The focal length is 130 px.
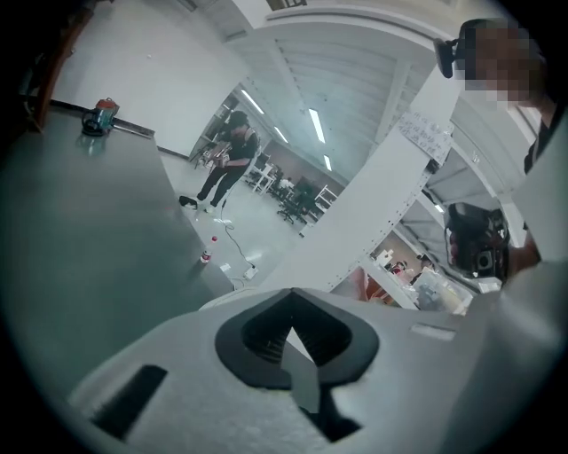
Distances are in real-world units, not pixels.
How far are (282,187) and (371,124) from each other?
10.216 feet

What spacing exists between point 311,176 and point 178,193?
3717mm

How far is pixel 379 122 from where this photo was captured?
5.560ft

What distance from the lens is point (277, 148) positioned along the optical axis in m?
4.305

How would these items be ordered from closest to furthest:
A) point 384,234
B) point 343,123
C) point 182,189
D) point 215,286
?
point 384,234 < point 215,286 < point 182,189 < point 343,123

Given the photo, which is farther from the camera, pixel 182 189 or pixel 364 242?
pixel 182 189

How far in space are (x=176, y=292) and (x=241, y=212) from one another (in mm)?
2231

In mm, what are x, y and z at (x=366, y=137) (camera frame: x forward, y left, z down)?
(2301, -1727, -1868)

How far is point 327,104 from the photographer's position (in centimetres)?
215.9

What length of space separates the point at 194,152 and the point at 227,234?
2.650m

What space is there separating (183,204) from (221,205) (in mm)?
1146

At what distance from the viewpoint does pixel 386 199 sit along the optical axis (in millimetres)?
474

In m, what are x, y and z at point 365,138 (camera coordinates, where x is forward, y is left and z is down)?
(2.367, -1.724, -1.887)

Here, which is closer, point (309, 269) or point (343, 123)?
point (309, 269)

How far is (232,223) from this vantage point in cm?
215.0

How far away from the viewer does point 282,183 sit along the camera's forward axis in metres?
4.425

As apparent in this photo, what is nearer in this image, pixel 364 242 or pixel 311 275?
pixel 364 242

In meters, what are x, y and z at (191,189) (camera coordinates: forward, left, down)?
(2.090, 1.702, -0.653)

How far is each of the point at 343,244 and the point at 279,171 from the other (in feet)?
14.074

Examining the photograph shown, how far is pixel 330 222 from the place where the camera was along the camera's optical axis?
55.8cm

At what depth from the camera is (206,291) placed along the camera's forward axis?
695 mm

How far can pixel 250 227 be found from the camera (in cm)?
245.1

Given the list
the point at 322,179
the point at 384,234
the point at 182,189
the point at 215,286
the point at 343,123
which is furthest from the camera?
the point at 322,179
